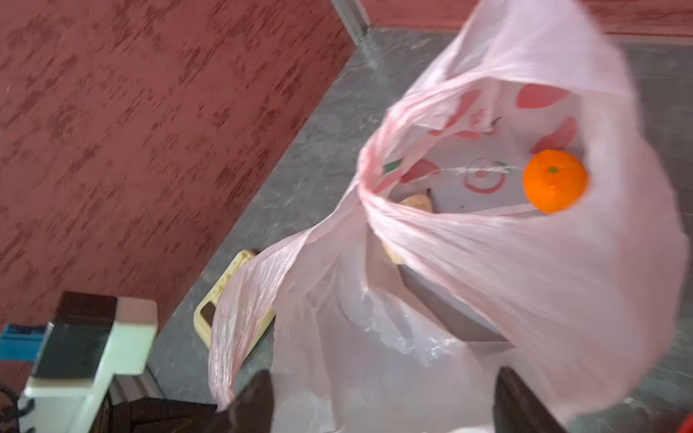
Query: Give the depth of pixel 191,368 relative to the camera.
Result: Depth: 558 millimetres.
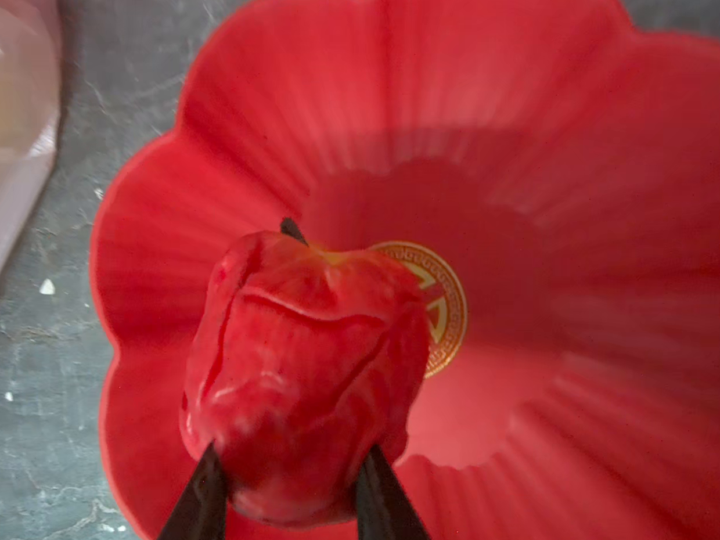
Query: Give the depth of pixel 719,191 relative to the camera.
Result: Depth: 153 millimetres.
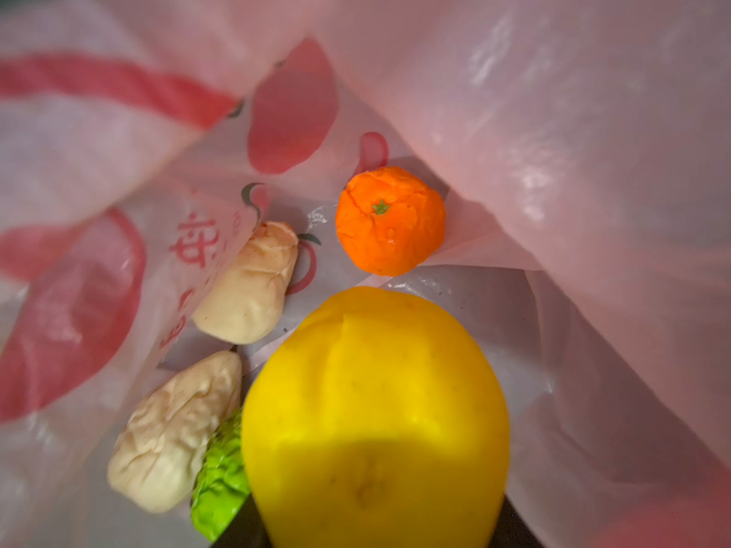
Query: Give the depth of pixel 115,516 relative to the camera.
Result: Depth: 247 millimetres.
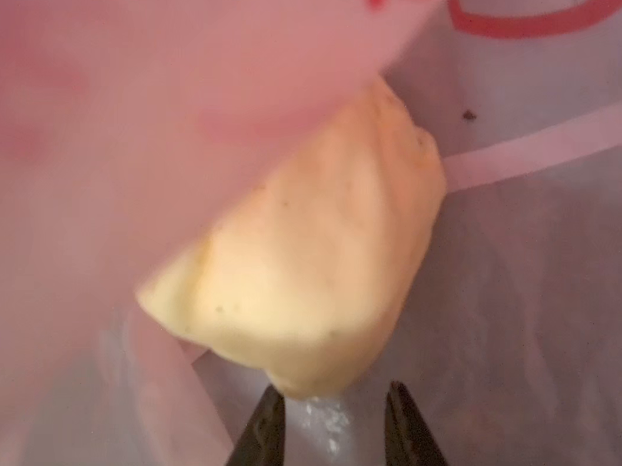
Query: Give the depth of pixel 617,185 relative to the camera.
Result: Depth: 88 millimetres.
